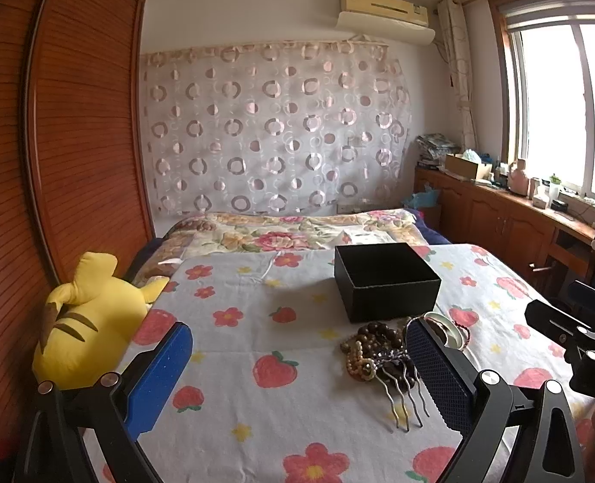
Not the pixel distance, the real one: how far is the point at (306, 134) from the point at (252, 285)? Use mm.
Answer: roughly 1866 mm
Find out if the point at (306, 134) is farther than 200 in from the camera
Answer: no
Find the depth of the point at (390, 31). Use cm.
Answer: roughly 159.1 cm
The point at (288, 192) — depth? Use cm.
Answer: roughly 220.3 cm
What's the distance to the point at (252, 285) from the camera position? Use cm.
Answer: roughly 42.5 cm
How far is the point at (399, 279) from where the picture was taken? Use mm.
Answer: roughly 416 mm
